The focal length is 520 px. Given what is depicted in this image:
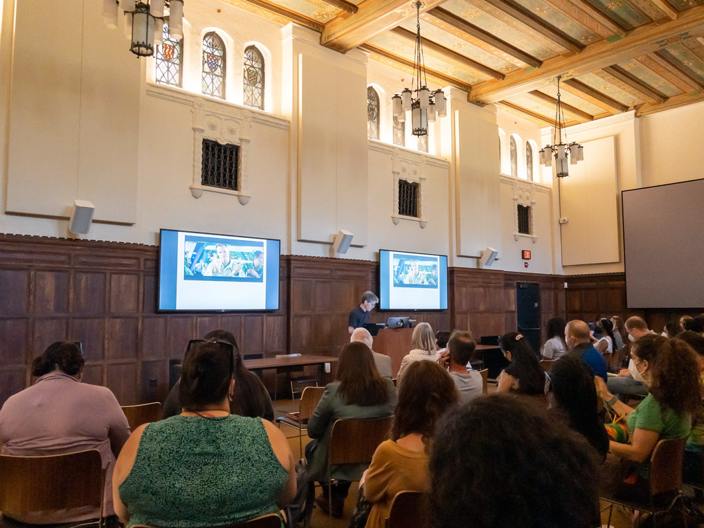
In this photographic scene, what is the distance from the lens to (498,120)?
493 inches

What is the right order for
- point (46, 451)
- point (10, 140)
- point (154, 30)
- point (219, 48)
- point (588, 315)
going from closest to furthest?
point (46, 451) < point (154, 30) < point (10, 140) < point (219, 48) < point (588, 315)

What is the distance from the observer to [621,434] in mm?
3071

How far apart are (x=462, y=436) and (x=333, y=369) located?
24.5 ft

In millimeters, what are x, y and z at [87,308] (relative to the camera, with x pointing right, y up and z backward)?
(-3237, -542, -6466)

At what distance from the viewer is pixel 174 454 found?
5.26ft

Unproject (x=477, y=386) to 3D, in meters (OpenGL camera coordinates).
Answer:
(0.86, -0.84, -3.57)

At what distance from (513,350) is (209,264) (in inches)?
200

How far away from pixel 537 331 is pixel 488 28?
24.0 ft

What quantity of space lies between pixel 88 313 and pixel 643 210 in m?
11.3

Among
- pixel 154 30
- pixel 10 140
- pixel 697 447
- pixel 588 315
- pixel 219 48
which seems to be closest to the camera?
pixel 697 447

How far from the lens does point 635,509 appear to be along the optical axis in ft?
9.79

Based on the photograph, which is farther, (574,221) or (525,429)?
(574,221)

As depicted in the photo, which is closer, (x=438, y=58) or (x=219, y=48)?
(x=219, y=48)

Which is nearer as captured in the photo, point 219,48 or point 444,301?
point 219,48

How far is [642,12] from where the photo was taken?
8.50m

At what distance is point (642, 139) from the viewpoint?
12.5 meters

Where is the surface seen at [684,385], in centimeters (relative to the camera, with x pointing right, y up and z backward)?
(172, -63, -269)

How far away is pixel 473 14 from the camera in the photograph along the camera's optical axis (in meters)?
8.59

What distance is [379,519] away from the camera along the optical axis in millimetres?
1978

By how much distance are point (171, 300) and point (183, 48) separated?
3739 mm

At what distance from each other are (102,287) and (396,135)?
6257 millimetres

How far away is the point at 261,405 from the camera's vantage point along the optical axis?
9.39 ft
